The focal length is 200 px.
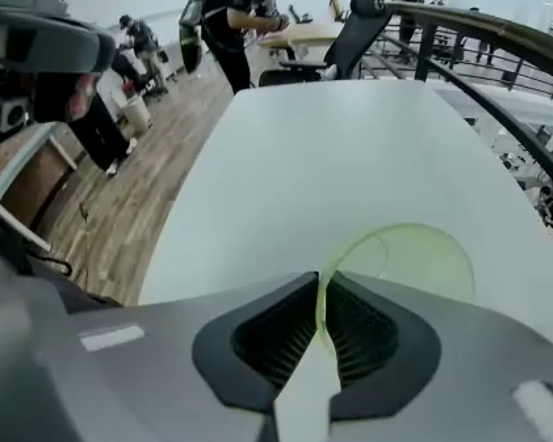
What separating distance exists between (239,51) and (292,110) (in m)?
1.466

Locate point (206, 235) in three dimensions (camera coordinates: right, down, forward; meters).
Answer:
(-0.100, 0.022, 0.294)

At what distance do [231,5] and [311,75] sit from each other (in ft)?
2.766

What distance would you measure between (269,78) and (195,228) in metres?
1.341

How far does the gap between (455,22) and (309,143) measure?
2.133 feet

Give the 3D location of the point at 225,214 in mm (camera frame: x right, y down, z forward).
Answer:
(-77, -9, 306)

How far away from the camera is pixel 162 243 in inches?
12.03

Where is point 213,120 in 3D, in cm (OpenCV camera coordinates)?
(-78.8, -114.2, 215.7)

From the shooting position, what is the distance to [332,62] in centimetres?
99.0

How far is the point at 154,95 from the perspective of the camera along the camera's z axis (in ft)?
10.702

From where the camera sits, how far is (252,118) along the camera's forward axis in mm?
439

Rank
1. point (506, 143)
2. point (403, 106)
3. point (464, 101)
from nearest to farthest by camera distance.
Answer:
point (403, 106) → point (464, 101) → point (506, 143)

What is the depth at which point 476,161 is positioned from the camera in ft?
0.758

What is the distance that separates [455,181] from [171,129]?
2.760 meters

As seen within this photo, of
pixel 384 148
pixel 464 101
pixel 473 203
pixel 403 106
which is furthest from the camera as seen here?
pixel 464 101

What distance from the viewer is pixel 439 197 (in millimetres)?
228

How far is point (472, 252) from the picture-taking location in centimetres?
18.0

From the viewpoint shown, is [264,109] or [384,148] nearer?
[384,148]

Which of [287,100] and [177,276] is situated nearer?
[177,276]

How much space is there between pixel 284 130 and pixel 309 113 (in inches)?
3.30

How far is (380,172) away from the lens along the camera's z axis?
0.277 m

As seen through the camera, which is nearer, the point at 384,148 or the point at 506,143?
the point at 384,148

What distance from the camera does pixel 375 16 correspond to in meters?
0.632
